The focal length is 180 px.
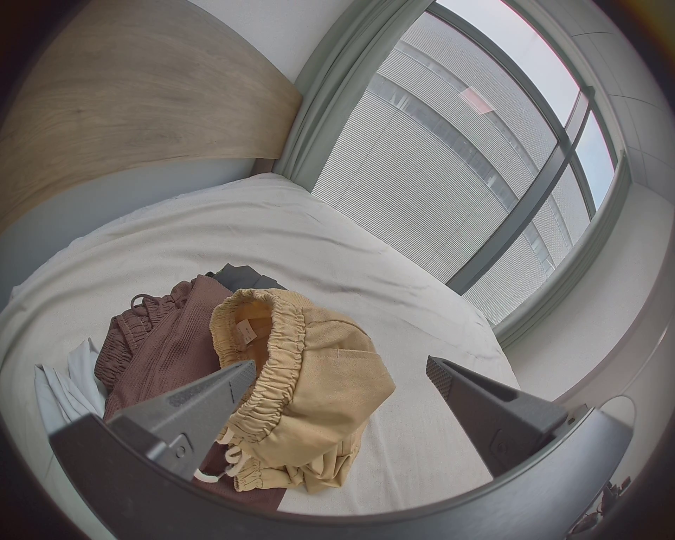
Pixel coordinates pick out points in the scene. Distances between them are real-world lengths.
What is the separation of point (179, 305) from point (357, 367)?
0.758 ft

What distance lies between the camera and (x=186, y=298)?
0.644 ft

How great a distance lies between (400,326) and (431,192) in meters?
0.988

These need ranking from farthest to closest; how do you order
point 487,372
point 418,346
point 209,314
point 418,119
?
point 418,119 → point 487,372 → point 418,346 → point 209,314

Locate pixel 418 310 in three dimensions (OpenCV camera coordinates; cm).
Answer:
(31.8, 15.8, 67.0)

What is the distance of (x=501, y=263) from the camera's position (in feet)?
3.770

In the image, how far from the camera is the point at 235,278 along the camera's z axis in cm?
27.2

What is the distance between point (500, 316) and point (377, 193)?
1.673 metres

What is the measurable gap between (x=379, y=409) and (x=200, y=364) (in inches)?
12.20

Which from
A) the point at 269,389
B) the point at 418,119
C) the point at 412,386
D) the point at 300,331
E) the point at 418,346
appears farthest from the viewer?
the point at 418,119

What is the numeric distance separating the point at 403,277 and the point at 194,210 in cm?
84.7

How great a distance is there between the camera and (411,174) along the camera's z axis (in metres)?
1.039

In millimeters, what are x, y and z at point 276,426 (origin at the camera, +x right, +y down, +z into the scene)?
(-41, 107, 97)

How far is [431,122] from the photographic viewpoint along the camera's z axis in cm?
85.5

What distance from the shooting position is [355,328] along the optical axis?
16.8 centimetres

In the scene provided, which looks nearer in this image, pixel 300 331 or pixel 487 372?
pixel 300 331

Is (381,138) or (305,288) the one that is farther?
(381,138)

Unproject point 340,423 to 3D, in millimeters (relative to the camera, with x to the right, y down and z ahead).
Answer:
(2, 120, 116)

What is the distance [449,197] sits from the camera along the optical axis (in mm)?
1079

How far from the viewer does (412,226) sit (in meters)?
1.213

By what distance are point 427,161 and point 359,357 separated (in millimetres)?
1261

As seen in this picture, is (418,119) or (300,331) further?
(418,119)

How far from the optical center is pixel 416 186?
1076mm
